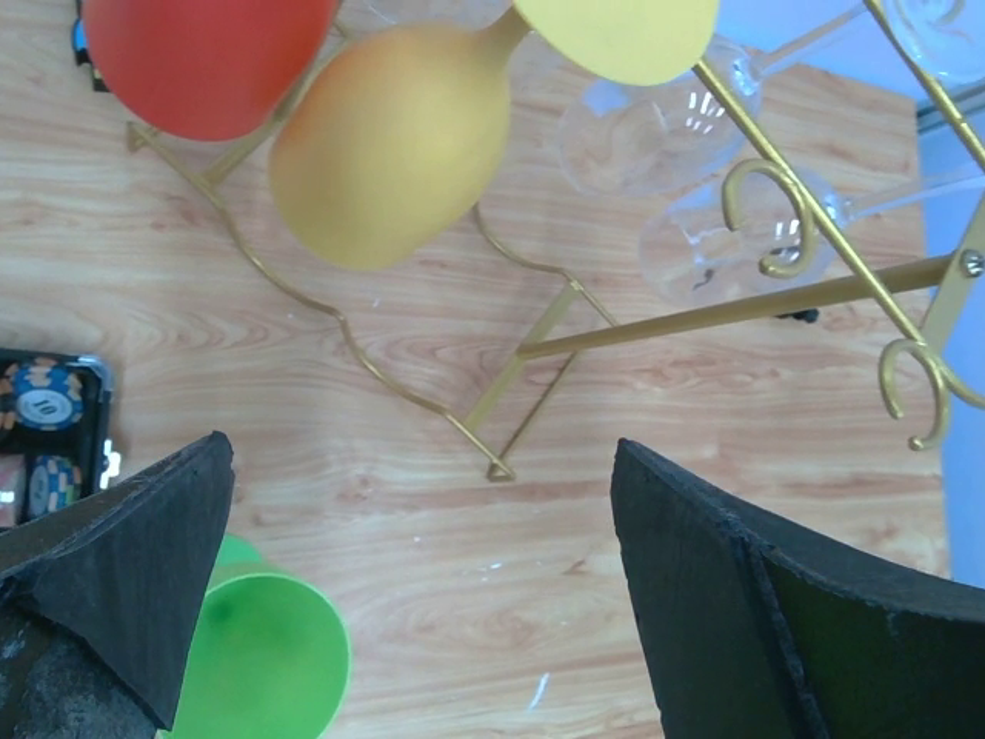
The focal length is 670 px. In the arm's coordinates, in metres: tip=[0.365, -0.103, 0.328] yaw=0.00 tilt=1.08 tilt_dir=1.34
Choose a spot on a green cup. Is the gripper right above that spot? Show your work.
Green cup: at (270, 661)
Spot straight below the gripper: (232, 462)
Offset right in the picture: about 0.009 m
Offset up in the picture: about -0.099 m
Picture right, in the arm's axes = (cos(yaw), sin(yaw)) = (cos(0.00), sin(0.00)) = (1.000, 0.000)
Picture up, in the arm's axes = (-sin(yaw), cos(yaw)) = (0.000, 1.000)
Move = offset right * picture right + offset up * picture up = 0.009 * (1.000, 0.000) + (-0.099) * (0.000, 1.000) = (0.009, -0.099) m
New position = tip + move = (0.365, -0.103) + (0.009, -0.099) = (0.374, -0.202) m
Length of the move = sqrt(0.009^2 + (-0.099)^2) = 0.099 m
Lined up (within 0.02 m)? 0.099 >= 0.02, so no
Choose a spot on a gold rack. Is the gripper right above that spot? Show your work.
Gold rack: at (948, 270)
Spot straight below the gripper: (232, 462)
Offset right in the picture: about 0.183 m
Offset up in the picture: about 0.063 m
Picture right, in the arm's axes = (cos(yaw), sin(yaw)) = (cos(0.00), sin(0.00)) = (1.000, 0.000)
Picture up, in the arm's axes = (-sin(yaw), cos(yaw)) = (0.000, 1.000)
Move = offset right * picture right + offset up * picture up = 0.183 * (1.000, 0.000) + 0.063 * (0.000, 1.000) = (0.183, 0.063) m
New position = tip + move = (0.365, -0.103) + (0.183, 0.063) = (0.548, -0.040) m
Length of the move = sqrt(0.183^2 + 0.063^2) = 0.194 m
Lined up (within 0.02 m)? 0.194 >= 0.02, so no
